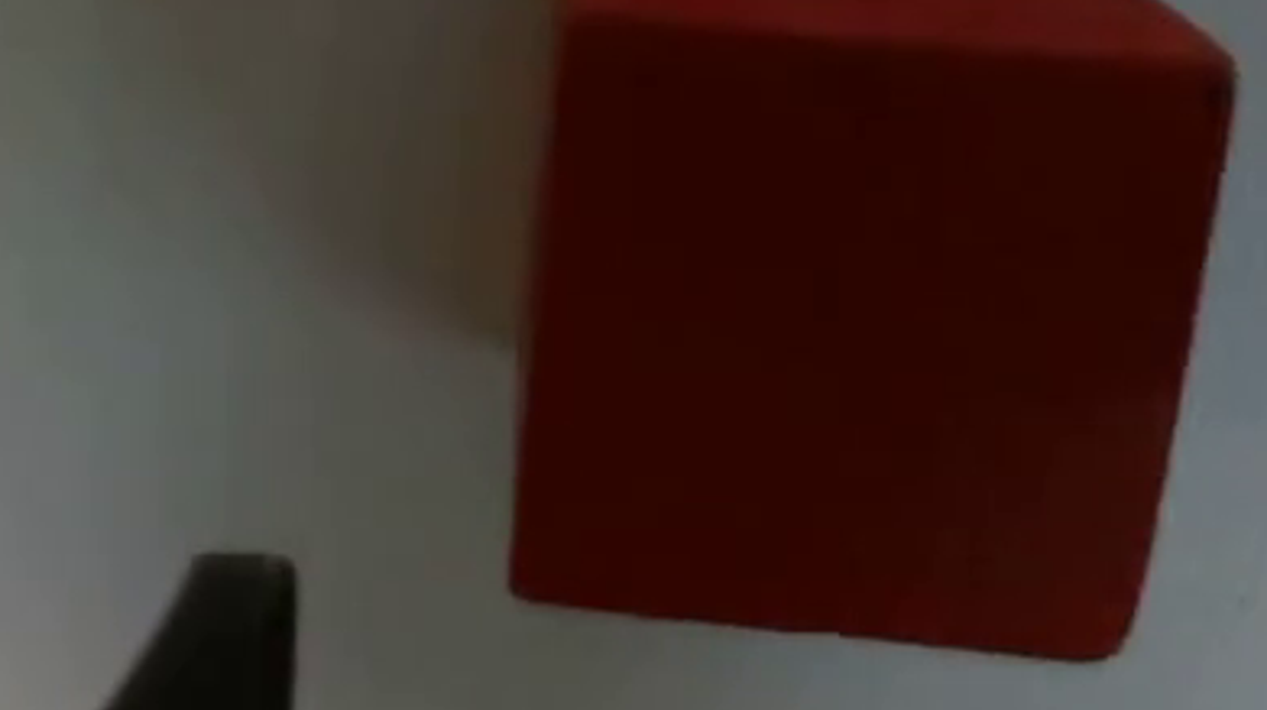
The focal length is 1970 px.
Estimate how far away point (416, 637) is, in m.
0.218
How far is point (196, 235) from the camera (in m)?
0.211
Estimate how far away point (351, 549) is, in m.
0.217
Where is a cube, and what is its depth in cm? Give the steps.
Position in the image: (863, 280)
Edge pixels: (531, 242), (1196, 310)
Apparent size = √((1196 - 531)² + (310 - 242)²) = 668 px
Actual size ≈ 5.0 cm
Distance from the camera = focal length × actual size / apparent size = 1970 × 5.0 / 668 = 14.7 cm
